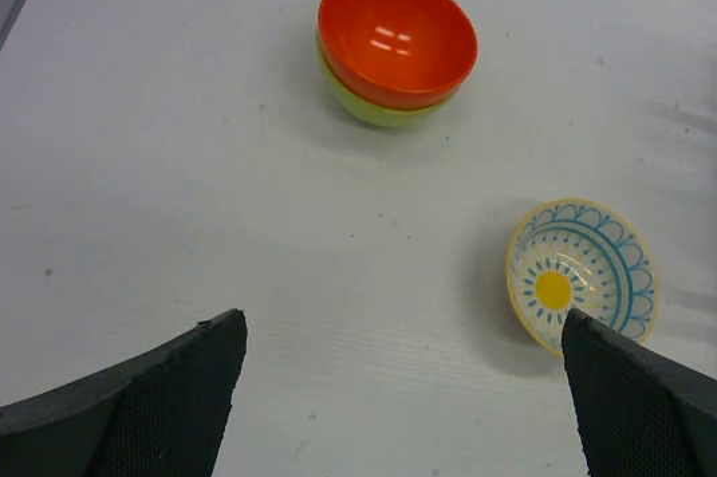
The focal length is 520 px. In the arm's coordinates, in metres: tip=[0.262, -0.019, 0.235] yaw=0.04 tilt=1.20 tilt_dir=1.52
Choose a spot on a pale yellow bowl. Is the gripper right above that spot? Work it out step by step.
Pale yellow bowl: at (383, 117)
Where the gripper would land: (326, 404)
Error right in the image ≈ 0.023 m
Error up in the image ≈ 0.194 m
Image right, in the arm's axes = (cos(yaw), sin(yaw)) = (cos(0.04), sin(0.04)) = (0.999, 0.040)
Image up, in the arm's axes = (-sin(yaw), cos(yaw)) = (-0.040, 0.999)
Move = error right × image right + error up × image up = 0.023 × (0.999, 0.040) + 0.194 × (-0.040, 0.999) = (0.015, 0.195) m
Goal = tip + move = (0.262, -0.019) + (0.015, 0.195) = (0.277, 0.176) m
Distance to move = √(0.015² + 0.195²) = 0.196 m
Lined up (within 0.02 m)? 0.196 ≥ 0.02, so no
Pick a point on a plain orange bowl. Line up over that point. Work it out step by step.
Plain orange bowl: at (398, 40)
Where the gripper would land: (326, 404)
Error right in the image ≈ 0.032 m
Error up in the image ≈ 0.263 m
Image right, in the arm's axes = (cos(yaw), sin(yaw)) = (cos(0.04), sin(0.04)) = (0.999, 0.040)
Image up, in the arm's axes = (-sin(yaw), cos(yaw)) = (-0.040, 0.999)
Move = error right × image right + error up × image up = 0.032 × (0.999, 0.040) + 0.263 × (-0.040, 0.999) = (0.021, 0.264) m
Goal = tip + move = (0.262, -0.019) + (0.021, 0.264) = (0.283, 0.245) m
Distance to move = √(0.021² + 0.264²) = 0.265 m
Already lined up (within 0.02 m)? 0.265 ≥ 0.02, so no
